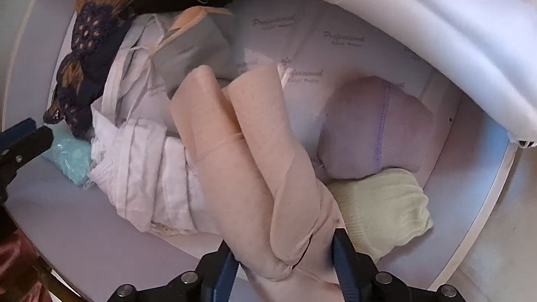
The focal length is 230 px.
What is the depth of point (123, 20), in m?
0.14
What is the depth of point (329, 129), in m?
0.19
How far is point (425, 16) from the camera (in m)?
0.07
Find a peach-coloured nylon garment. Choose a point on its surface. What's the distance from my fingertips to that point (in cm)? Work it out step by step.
Where the fingertips would meet: pixel (285, 230), depth ≈ 12.9 cm
Peach-coloured nylon garment: pixel (278, 218), depth ≈ 9.8 cm
Ahead = object depth - fingertip depth = 9.8 - 12.9 = -3.1 cm
Right of the fingertips ≈ -0.3 cm
Down from the fingertips ≈ -1.4 cm
Distance = sqrt(ahead^2 + right^2 + down^2) = sqrt((-3.1)^2 + (-0.3)^2 + (-1.4)^2) = 3.4 cm
